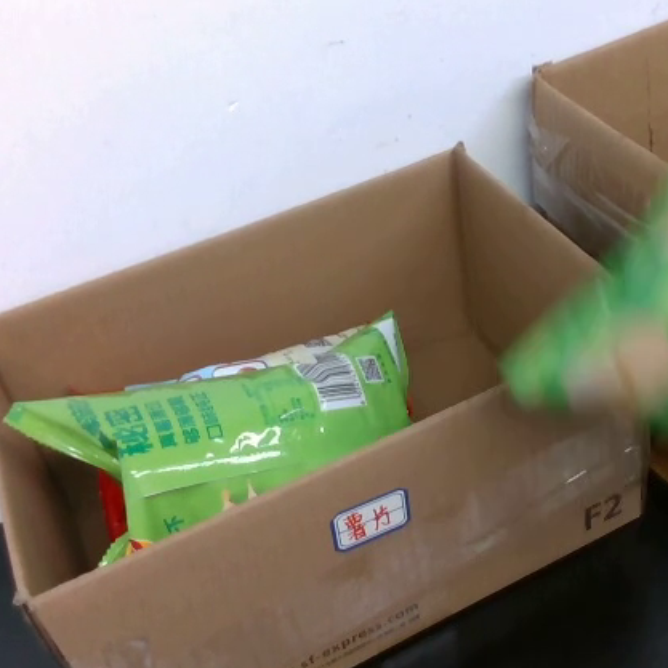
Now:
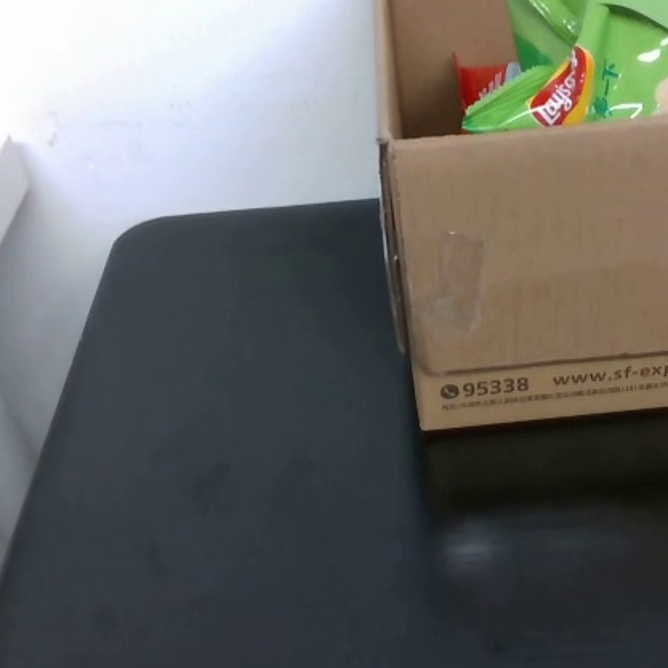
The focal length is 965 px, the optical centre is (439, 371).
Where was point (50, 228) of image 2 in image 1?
out of view
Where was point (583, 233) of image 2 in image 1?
[231, 594]
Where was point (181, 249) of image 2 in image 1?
out of view
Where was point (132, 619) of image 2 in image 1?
out of view
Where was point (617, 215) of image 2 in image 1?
[255, 572]
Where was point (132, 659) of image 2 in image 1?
out of view
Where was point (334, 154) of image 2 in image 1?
out of view
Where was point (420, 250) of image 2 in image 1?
[89, 665]
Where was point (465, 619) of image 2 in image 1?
out of view
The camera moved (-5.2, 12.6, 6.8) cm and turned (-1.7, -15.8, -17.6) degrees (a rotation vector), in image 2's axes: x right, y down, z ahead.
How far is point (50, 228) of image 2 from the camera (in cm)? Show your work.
Match in image 1: out of view, so can't triangulate
Depth by eye ≈ 61.9 cm
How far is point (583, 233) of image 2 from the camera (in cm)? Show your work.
Match in image 1: (231, 594)
Lens distortion: small
Without the rotation = (231, 594) rotated by (1.7, 15.8, 17.6) degrees = (445, 528)
Disparity in y = 528 − 233 = 295 px
Pixels from centre = 528 − 371 = 157 px
Depth = (focal length × move down − pixels from centre × move ahead) / disparity = (965 × 12.6 − 157 × 6.8) / 295 = (12159 − 1067.6) / 295 = 11091.4 / 295 = 37.6 cm
